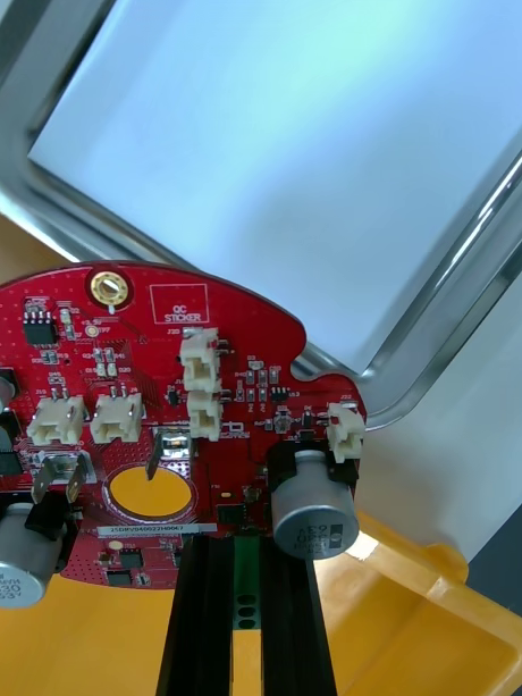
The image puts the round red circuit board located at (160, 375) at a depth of 8.6 cm.
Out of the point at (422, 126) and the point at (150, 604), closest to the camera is the point at (422, 126).
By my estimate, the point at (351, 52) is 22.1 cm from the camera.
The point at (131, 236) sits 22.5 cm from the camera.
